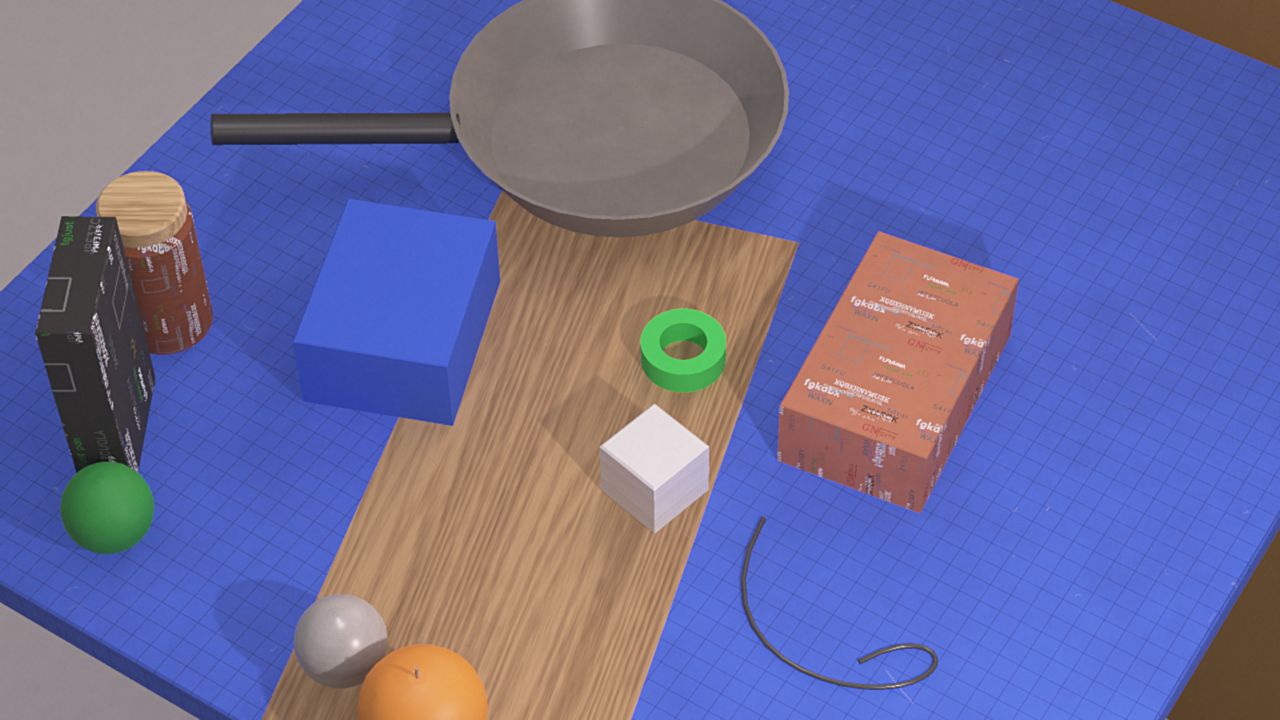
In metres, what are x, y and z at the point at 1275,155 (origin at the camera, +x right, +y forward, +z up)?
(0.453, 1.885, 0.146)

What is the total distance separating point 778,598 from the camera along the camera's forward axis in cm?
165.1

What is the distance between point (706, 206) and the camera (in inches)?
71.80

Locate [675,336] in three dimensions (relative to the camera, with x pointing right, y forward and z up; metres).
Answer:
(0.024, 1.778, 0.016)

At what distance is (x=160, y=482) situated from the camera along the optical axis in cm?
171.3

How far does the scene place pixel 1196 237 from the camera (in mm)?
1837

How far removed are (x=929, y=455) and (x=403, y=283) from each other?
1.193 ft

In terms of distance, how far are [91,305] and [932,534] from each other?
1.783ft

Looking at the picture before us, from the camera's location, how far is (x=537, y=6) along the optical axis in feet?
6.344

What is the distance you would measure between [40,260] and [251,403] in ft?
0.668

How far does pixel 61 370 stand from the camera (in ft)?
5.284

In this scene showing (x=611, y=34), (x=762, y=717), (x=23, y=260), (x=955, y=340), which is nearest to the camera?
(x=762, y=717)

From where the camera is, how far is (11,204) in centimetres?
304.8

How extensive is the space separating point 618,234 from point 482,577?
294mm

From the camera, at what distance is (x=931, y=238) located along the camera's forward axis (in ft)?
6.033

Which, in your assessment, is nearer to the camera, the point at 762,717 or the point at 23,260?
the point at 762,717

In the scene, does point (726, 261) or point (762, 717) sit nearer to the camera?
point (762, 717)
